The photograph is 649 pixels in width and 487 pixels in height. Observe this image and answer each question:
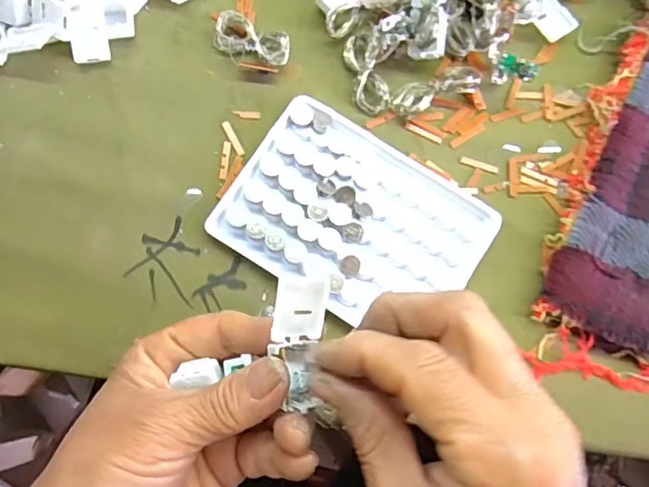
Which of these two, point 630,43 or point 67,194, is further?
point 630,43

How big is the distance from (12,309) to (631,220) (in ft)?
1.06

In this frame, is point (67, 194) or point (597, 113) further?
point (597, 113)

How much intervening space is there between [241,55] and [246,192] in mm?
78

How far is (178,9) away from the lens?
12.75 inches

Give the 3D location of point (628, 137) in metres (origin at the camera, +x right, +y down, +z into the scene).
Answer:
(0.164, -0.058, 0.321)

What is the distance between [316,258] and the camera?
29.8cm

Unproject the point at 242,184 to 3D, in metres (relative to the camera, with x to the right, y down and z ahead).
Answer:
(-0.044, -0.031, 0.300)

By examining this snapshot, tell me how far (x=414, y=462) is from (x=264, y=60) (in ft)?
0.74

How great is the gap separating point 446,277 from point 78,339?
192 millimetres

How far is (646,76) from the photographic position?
32.9 centimetres

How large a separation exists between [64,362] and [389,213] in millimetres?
184

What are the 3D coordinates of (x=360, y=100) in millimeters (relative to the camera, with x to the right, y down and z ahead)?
(20, -80, 322)

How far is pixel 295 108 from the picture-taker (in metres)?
0.31

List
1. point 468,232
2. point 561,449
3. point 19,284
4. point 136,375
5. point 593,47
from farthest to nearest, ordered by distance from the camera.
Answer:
point 593,47 > point 468,232 > point 19,284 > point 136,375 > point 561,449

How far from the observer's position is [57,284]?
284mm

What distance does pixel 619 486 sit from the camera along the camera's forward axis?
105.7 cm

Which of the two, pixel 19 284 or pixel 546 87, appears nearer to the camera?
pixel 19 284

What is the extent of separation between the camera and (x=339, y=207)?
0.984 ft

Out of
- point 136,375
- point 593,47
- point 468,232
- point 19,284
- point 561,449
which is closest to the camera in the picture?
point 561,449

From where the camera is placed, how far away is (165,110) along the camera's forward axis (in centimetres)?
30.8

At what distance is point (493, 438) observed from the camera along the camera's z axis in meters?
0.16
